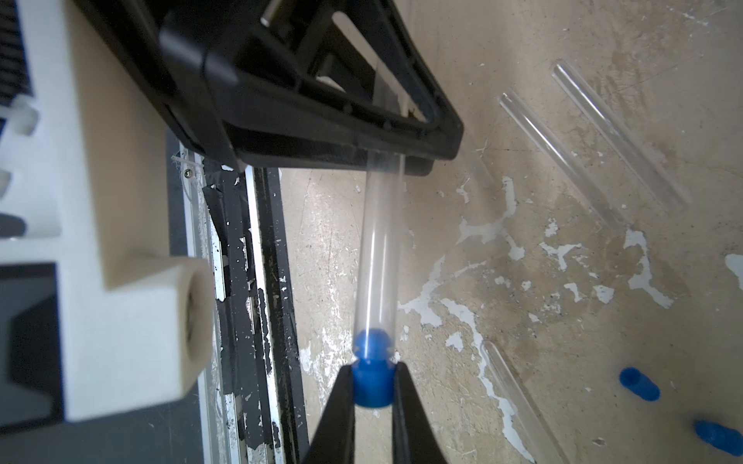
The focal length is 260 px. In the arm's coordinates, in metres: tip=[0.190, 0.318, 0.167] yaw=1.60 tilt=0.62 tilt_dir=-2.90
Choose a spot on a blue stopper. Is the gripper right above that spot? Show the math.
Blue stopper: at (633, 379)
Going straight down, the gripper lands at: (371, 379)
Error right in the picture ≈ 0.185 m
Error up in the picture ≈ -0.040 m
Picture right, in the arm's axes = (cos(yaw), sin(yaw)) = (cos(1.60), sin(1.60)) = (-0.029, 1.000)
Picture up, in the arm's axes = (-sin(yaw), cos(yaw)) = (-1.000, -0.029)
Move = error right × picture right + error up × picture up = 0.185 × (-0.029, 1.000) + (-0.040) × (-1.000, -0.029) = (0.035, 0.186) m
Target = tip + move = (0.190, 0.318) + (0.035, 0.186) = (0.225, 0.504) m
Distance to move = √(0.035² + 0.186²) = 0.189 m
Lined up (within 0.02 m)? 0.189 ≥ 0.02, so no
